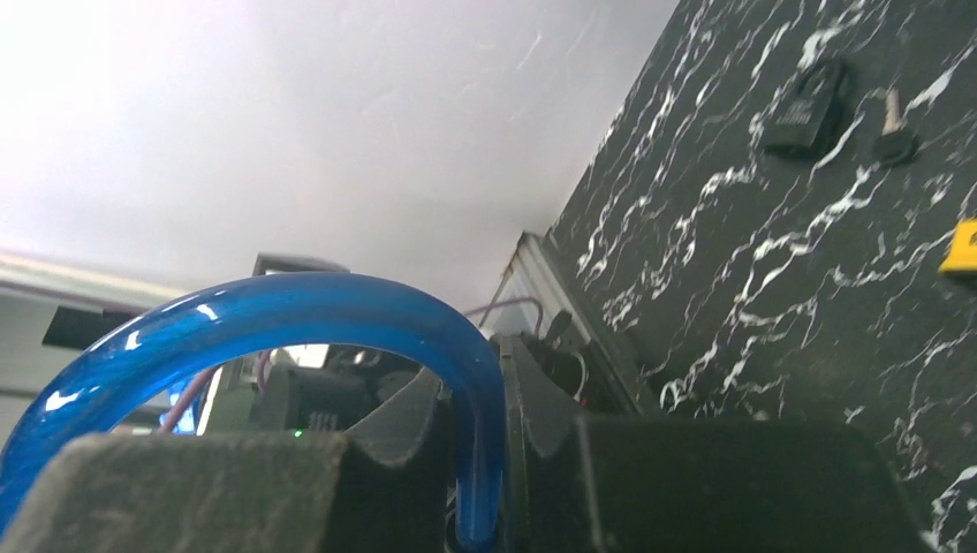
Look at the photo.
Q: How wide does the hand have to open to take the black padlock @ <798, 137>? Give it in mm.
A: ~52 millimetres.
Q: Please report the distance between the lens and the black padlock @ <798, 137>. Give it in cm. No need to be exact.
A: ~42 centimetres.
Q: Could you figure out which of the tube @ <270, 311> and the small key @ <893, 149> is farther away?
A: The small key.
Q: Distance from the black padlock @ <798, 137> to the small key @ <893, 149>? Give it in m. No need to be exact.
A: ~0.07 metres.
